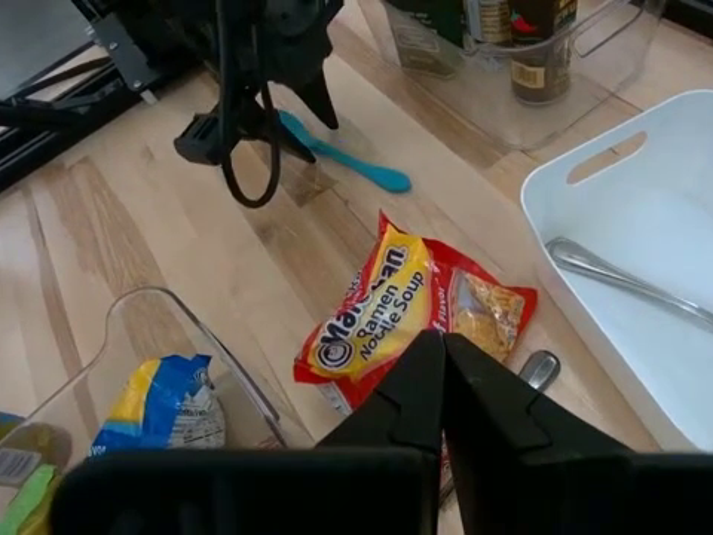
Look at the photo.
- the metal spoon at (694, 303)-pixel (40, 228) closer to camera: the metal spoon at (694, 303)
- range offset pixel (479, 79) behind the white tray at (694, 149): 6.2 cm
- sensor-to-pixel (28, 373) distance: 43.0 cm
- depth at pixel (361, 354): 27.9 cm
- the white tray at (694, 149) to pixel (40, 228) straight line: 58.9 cm
- pixel (216, 242) observed depth: 43.8 cm
